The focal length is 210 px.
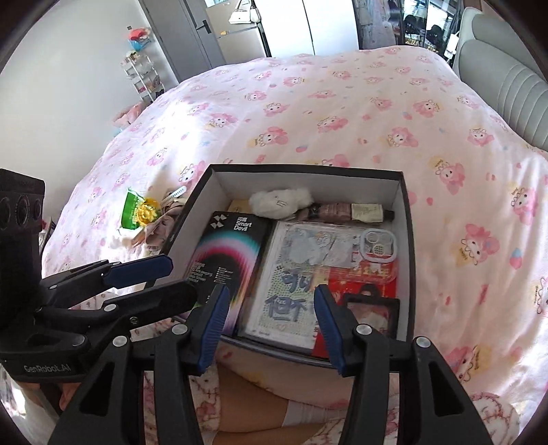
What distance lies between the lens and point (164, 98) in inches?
37.34

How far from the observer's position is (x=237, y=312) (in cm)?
25.1

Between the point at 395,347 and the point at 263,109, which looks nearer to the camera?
the point at 395,347

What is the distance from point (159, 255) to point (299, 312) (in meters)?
0.17

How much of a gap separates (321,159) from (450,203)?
269 mm

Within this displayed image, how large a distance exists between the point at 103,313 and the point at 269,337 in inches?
7.72

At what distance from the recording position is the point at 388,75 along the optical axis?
539mm

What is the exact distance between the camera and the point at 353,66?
0.65 meters

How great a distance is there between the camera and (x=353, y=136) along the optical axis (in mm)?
413

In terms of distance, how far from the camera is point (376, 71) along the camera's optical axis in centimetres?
58.6

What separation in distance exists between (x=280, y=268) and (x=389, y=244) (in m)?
0.15

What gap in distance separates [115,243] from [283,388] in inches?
19.11

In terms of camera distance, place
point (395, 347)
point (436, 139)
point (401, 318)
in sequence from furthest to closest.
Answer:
point (436, 139)
point (401, 318)
point (395, 347)

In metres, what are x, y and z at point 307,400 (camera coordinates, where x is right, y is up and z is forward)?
(0.046, -0.211, 0.205)

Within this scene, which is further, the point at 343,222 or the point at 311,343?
the point at 343,222

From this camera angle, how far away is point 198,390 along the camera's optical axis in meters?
0.18

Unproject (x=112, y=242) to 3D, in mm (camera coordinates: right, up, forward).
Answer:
(-401, -20, 426)

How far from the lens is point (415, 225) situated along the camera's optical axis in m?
0.28

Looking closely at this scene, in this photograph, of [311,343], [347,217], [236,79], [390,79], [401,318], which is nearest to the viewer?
[401,318]

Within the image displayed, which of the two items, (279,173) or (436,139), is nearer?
(279,173)

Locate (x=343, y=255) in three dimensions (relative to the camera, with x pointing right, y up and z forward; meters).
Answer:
(0.093, -0.028, 0.261)

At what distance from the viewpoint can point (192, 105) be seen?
0.63 metres

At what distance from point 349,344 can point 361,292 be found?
0.18m
